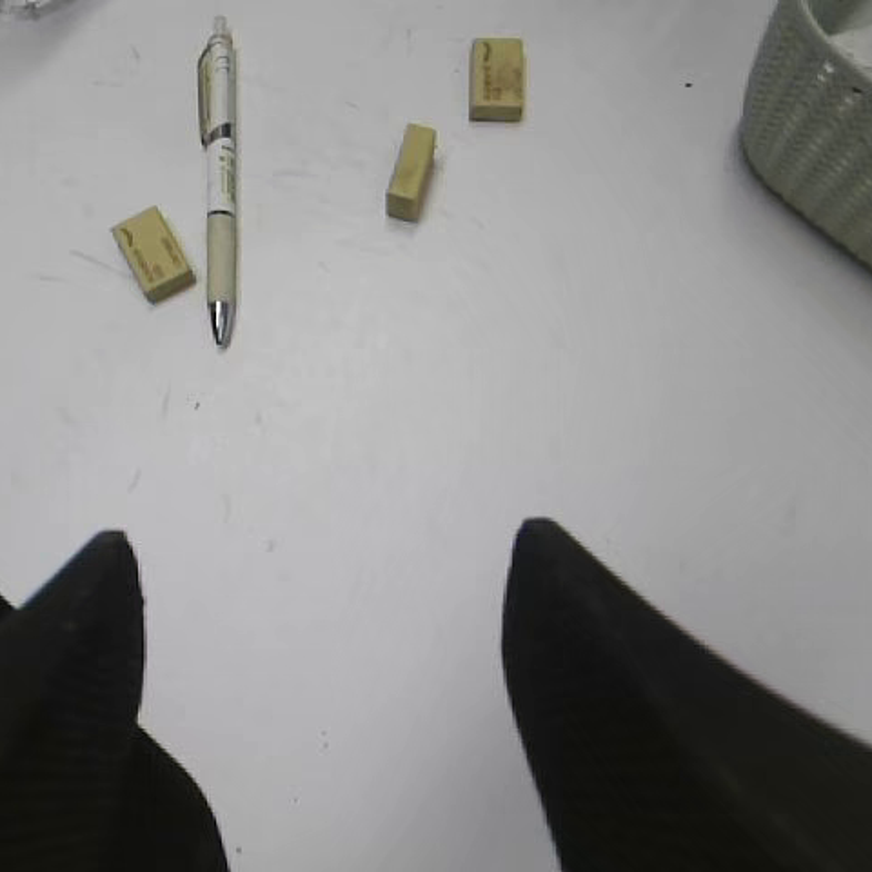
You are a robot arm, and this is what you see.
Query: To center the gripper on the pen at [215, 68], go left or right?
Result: left
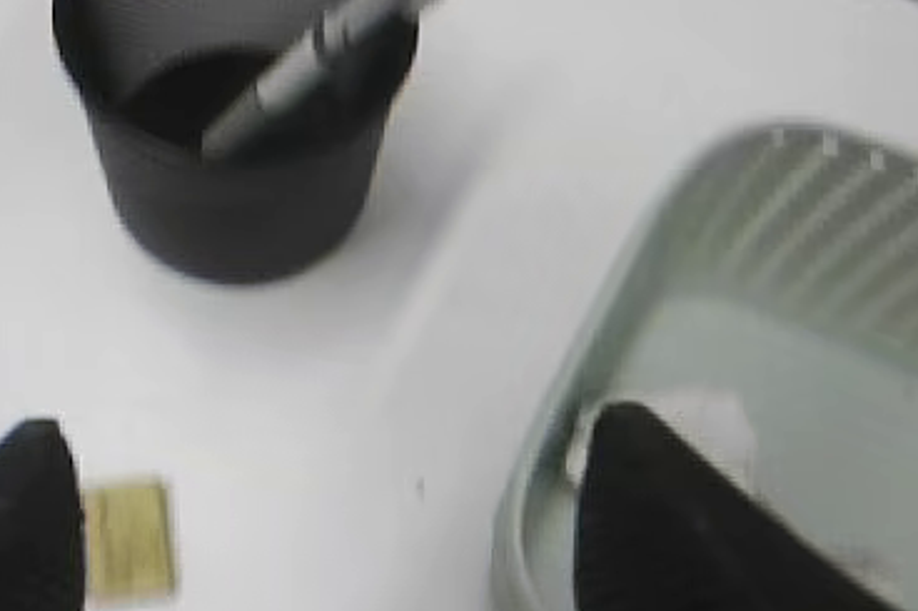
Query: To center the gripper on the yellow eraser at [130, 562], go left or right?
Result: left
